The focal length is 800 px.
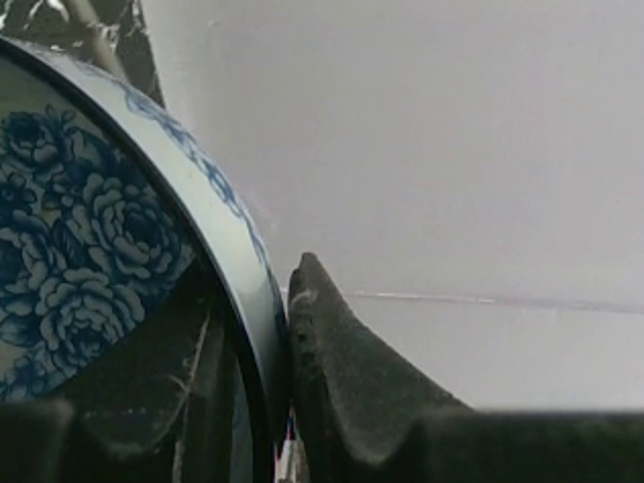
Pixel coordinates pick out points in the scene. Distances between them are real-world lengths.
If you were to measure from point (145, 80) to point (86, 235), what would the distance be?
12.05 inches

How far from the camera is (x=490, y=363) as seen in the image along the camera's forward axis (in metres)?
0.595

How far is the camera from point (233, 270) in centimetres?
11.1

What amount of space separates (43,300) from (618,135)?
1.265 feet

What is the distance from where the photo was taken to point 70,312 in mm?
159

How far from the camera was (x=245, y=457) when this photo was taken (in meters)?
0.117

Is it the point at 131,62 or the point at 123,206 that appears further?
the point at 131,62

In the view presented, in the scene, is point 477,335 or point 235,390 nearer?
point 235,390

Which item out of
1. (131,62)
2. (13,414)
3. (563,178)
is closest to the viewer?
(13,414)

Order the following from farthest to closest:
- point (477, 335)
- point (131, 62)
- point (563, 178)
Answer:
point (477, 335), point (563, 178), point (131, 62)

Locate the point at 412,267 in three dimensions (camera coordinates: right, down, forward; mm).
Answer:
(60, 17, 550)

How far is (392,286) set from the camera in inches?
22.13

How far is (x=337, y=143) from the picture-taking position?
0.494m

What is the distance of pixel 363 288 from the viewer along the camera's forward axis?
0.567 meters

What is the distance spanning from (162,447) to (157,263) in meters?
0.089

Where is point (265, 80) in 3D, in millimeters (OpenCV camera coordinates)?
(-34, -97, 472)

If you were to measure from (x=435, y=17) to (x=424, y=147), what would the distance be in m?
0.085

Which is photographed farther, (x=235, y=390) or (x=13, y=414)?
(x=235, y=390)

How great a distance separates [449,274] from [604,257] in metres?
0.098

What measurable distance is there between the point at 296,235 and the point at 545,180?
165 millimetres

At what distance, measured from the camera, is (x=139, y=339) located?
10.1 cm

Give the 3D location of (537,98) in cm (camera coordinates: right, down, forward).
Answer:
(12.2, -8.2, 45.7)

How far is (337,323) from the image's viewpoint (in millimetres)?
108
